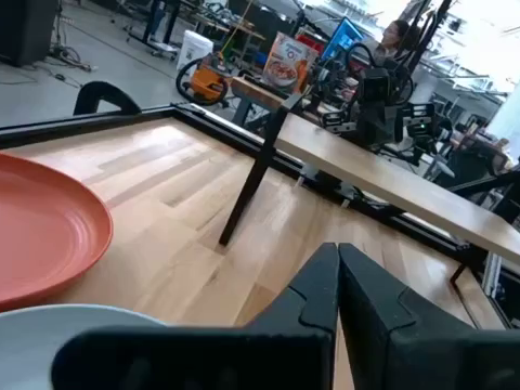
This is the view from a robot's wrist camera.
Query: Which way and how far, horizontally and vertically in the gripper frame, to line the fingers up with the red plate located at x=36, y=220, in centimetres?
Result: Left 26.1cm, down 7.3cm
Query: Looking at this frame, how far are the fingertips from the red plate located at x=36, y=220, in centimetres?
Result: 33.4cm
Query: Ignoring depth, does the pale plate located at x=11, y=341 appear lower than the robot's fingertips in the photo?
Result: Yes
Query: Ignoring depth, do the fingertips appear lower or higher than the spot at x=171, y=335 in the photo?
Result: Higher
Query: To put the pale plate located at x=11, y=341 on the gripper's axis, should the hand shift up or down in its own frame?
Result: Down
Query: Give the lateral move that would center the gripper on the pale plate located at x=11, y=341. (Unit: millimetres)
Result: Left 185mm
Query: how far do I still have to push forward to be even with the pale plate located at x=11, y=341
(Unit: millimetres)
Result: 66mm
